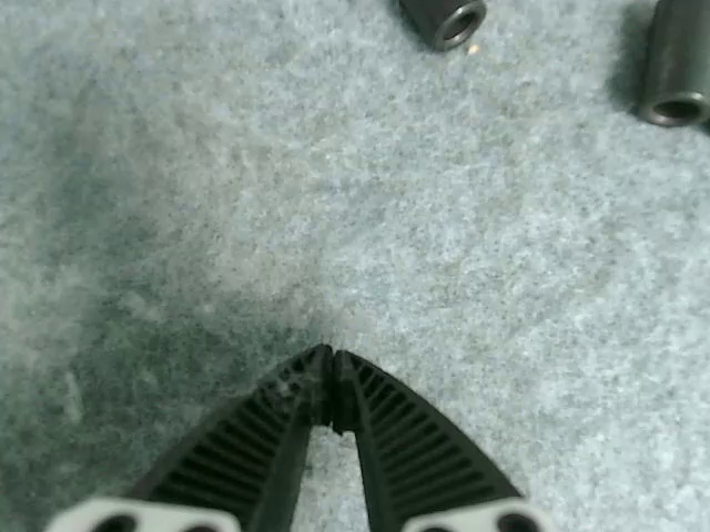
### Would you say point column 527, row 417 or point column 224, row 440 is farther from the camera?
point column 527, row 417

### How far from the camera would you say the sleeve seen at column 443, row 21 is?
about 135 mm

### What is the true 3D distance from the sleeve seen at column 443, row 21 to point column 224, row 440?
about 116 mm

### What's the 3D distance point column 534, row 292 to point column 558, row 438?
about 39 mm

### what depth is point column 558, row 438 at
about 133 mm

